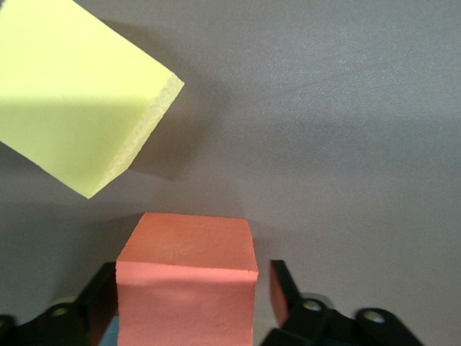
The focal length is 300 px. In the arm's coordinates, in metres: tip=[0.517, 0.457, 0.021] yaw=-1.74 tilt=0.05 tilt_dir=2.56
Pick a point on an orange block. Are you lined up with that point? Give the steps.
Orange block: pixel (185, 283)
Going straight down, the gripper lands at: (194, 270)
Gap right in the picture ≈ -0.001 m
Gap up in the picture ≈ 0.016 m (as if seen from straight overhead; perspective puts the point's pixel below the landing spot)
Picture right, in the arm's axes = (cos(yaw), sin(yaw)) = (cos(-1.74), sin(-1.74)) = (-0.168, -0.986)
Picture up, in the arm's axes = (-sin(yaw), cos(yaw)) = (0.986, -0.168)
Move = gap right * picture right + gap up * picture up = -0.001 * (-0.168, -0.986) + 0.016 * (0.986, -0.168) = (0.016, -0.002) m
Target = tip + move = (0.517, 0.457) + (0.016, -0.002) = (0.533, 0.455) m
Length of the move = sqrt(0.016^2 + (-0.002)^2) = 0.016 m
Lined up (within 0.02 m)? 0.016 < 0.02, so yes
